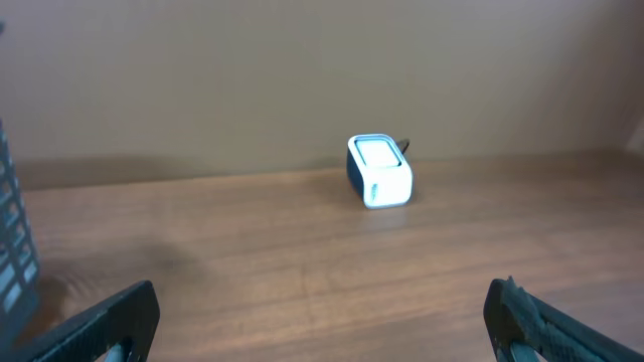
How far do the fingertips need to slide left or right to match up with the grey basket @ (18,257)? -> left 10.9 in
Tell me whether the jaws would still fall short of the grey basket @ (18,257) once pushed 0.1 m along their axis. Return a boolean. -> true
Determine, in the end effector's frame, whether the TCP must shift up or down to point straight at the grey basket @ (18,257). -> down
